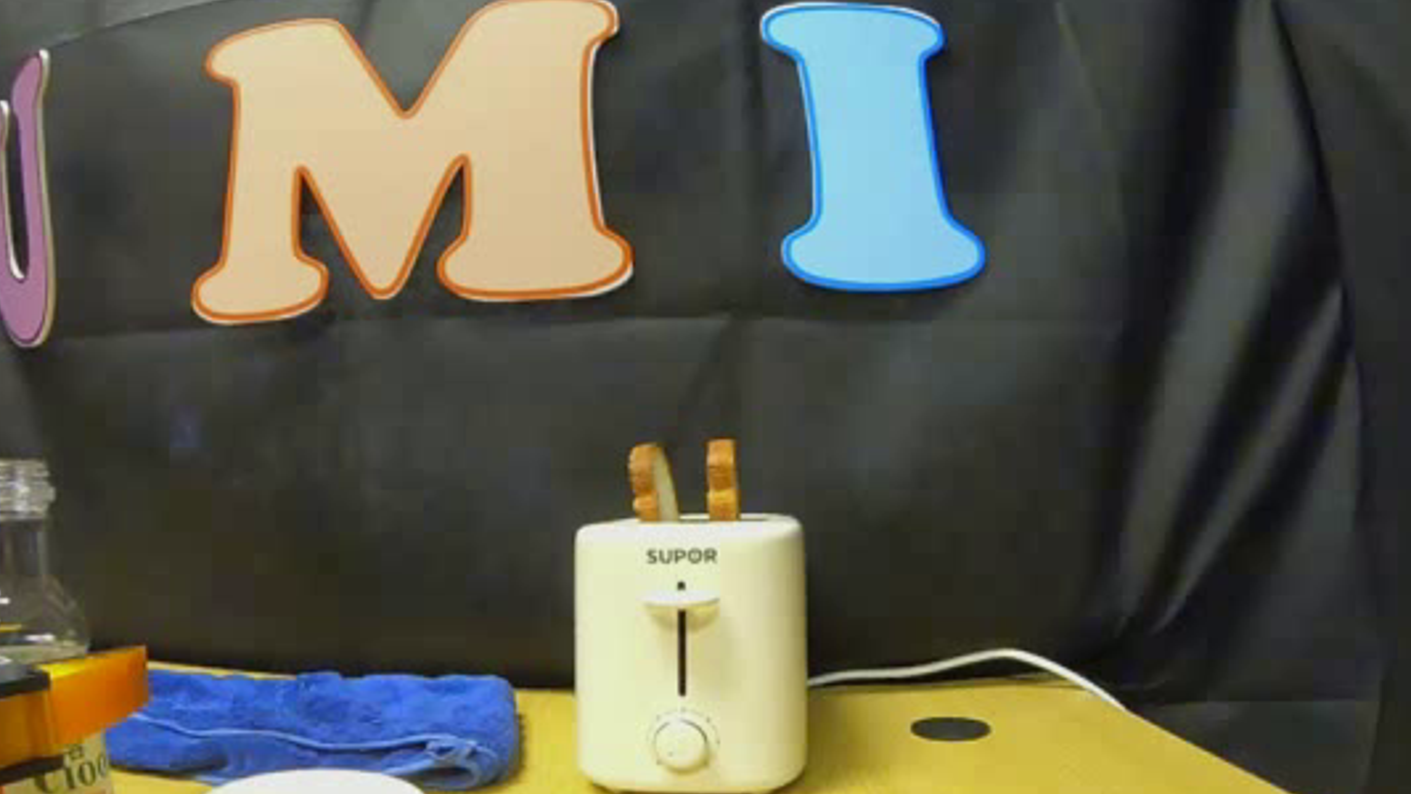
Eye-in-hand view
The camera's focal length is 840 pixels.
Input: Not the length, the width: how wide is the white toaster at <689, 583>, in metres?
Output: 0.126
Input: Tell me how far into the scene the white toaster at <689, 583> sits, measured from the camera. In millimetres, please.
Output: 431
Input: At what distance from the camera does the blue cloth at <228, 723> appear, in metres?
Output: 0.491
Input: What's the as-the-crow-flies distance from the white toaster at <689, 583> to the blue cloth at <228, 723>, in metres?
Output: 0.325
